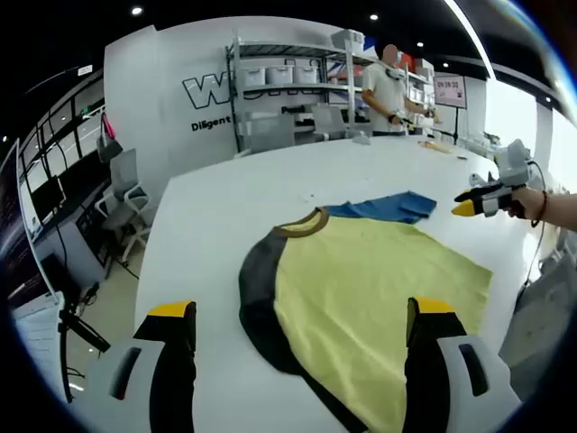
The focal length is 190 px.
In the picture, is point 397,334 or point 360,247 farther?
point 360,247

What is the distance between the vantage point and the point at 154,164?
189.3 centimetres

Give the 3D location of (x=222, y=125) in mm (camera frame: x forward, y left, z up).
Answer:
(2207, 931, 1199)

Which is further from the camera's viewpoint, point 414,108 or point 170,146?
point 170,146

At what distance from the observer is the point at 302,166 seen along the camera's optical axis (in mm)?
749

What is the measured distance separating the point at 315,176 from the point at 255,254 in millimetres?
411

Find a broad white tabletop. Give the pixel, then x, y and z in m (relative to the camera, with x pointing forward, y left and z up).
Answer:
[234,207], at (0.509, 0.159, 0.024)

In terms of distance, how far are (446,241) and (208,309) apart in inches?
19.32

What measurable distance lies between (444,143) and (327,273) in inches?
70.73

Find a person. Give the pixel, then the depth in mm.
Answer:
(389,90), 1202 mm

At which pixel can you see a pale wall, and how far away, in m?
(162, 99), 1.616 m

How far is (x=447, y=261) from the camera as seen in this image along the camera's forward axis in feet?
0.91

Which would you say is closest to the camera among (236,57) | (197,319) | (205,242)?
(197,319)

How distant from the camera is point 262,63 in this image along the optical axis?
6.609 feet

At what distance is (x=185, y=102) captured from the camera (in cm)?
181.5

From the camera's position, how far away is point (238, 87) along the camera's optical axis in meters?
1.57

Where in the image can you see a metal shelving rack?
(288,90)

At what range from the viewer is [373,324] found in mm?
214

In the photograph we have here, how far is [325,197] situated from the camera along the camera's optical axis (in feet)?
1.72

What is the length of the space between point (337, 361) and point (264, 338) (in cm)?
9.5

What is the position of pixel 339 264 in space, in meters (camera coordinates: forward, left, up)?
(0.315, -0.080, -0.083)
